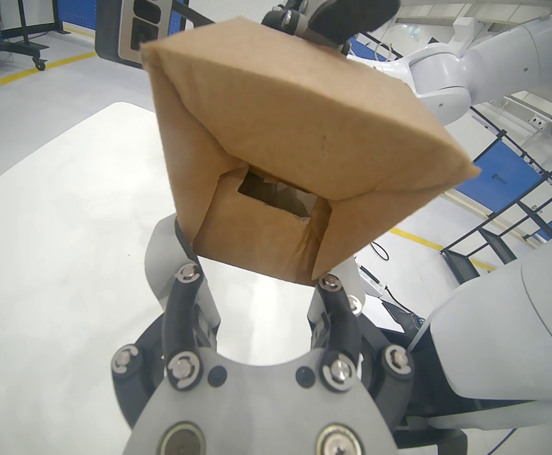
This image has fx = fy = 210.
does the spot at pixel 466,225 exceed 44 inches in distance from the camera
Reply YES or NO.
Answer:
YES.
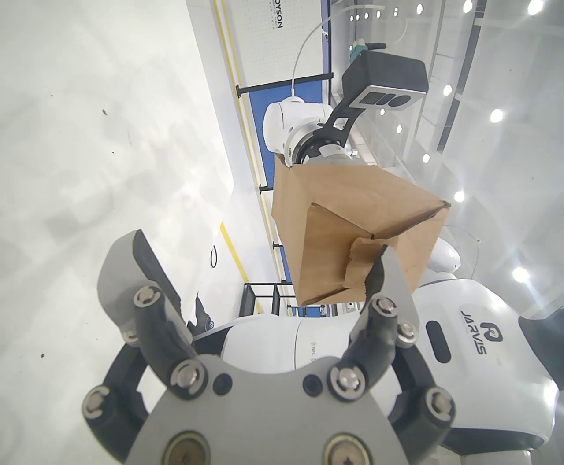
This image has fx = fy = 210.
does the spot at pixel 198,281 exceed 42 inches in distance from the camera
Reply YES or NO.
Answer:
NO.
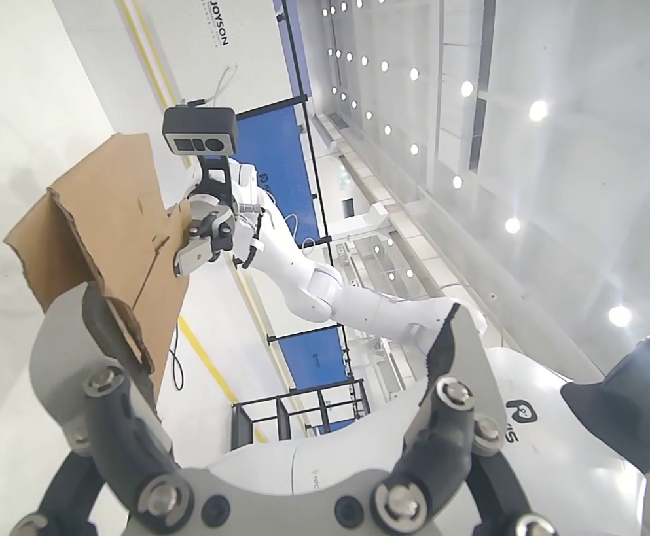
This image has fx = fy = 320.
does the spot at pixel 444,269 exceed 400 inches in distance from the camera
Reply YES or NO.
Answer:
NO.
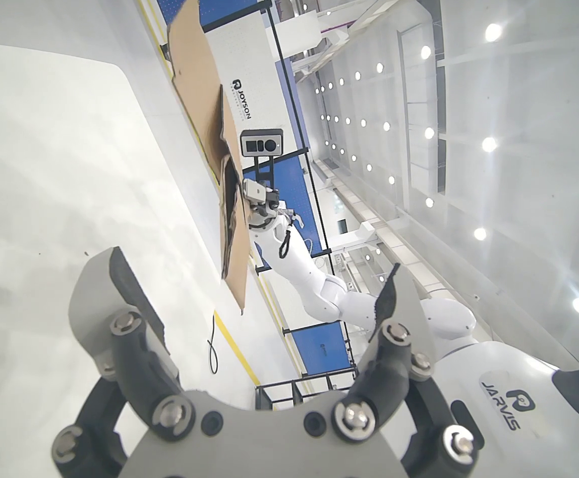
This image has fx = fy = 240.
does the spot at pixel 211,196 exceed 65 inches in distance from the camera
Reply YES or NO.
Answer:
YES.
